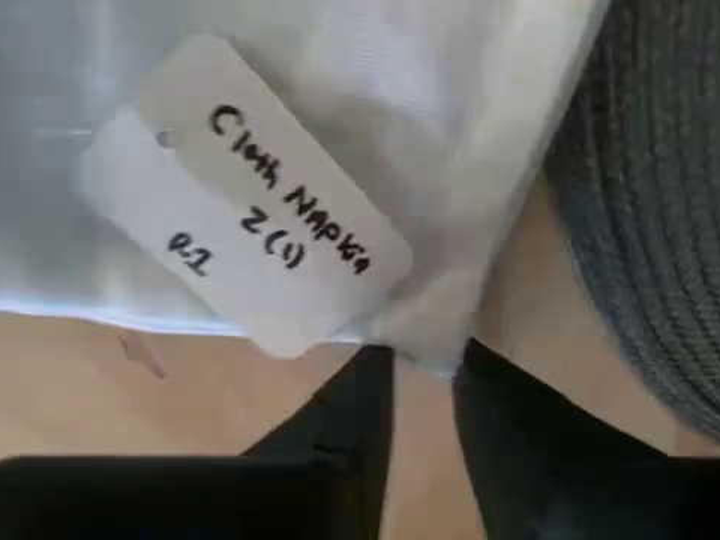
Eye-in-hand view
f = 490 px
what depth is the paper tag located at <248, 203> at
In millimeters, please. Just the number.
91
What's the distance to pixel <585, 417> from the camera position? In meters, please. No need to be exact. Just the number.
0.07
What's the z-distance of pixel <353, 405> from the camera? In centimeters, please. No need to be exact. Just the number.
7
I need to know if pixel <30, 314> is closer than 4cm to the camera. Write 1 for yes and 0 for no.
0
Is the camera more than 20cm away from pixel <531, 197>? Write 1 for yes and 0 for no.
0
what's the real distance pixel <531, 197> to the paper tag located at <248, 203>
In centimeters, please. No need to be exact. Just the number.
6
